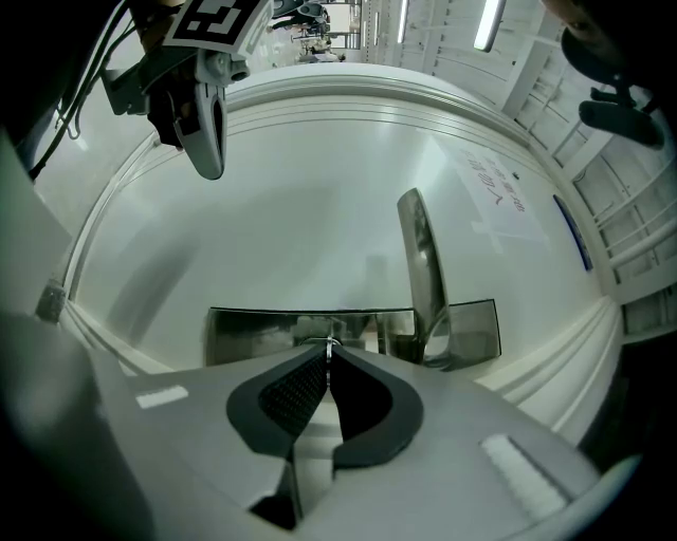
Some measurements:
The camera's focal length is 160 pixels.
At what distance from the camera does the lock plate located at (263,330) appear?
about 0.144 m
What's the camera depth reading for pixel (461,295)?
about 0.156 m
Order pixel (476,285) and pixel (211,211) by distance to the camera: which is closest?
pixel (476,285)
